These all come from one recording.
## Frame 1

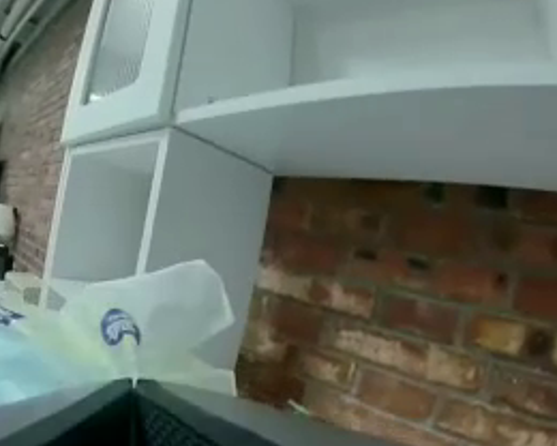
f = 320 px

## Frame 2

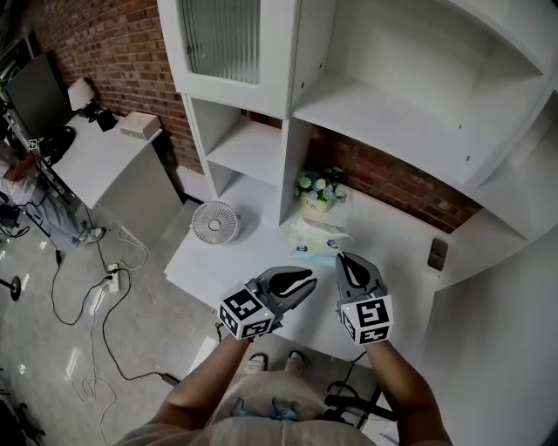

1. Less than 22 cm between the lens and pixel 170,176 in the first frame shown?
no
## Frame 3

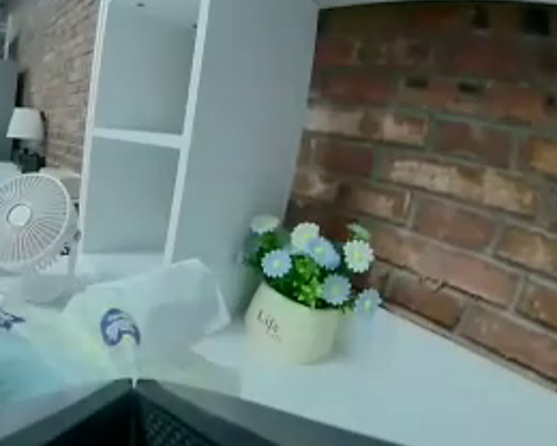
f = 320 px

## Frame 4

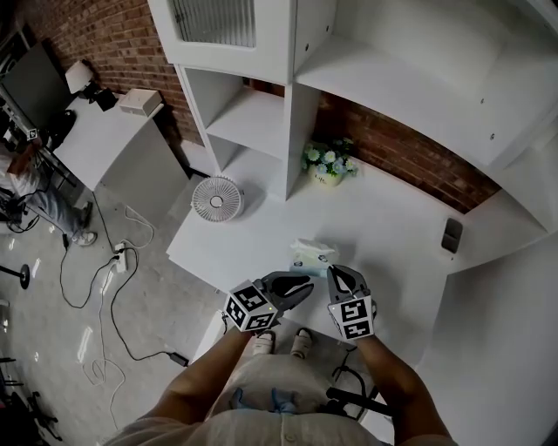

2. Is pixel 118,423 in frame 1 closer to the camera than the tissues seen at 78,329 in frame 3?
yes
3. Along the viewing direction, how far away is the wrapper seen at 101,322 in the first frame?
11.2 cm
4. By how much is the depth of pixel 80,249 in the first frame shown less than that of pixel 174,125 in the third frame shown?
11.9 cm
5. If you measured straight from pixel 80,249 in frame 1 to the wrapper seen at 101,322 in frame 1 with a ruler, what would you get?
48.9 cm
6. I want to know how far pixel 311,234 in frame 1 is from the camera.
57.5 cm
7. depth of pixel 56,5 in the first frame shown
164.8 cm
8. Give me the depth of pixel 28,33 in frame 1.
203.6 cm
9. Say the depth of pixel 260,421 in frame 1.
8.2 cm
